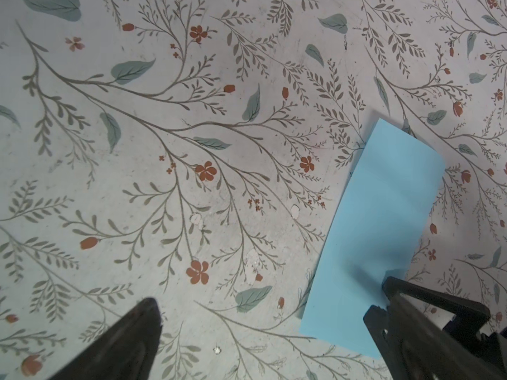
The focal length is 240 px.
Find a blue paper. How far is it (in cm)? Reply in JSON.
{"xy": [381, 217], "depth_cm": 24.3}
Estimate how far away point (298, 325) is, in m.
0.215
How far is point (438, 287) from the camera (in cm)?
26.3
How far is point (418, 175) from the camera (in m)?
0.258
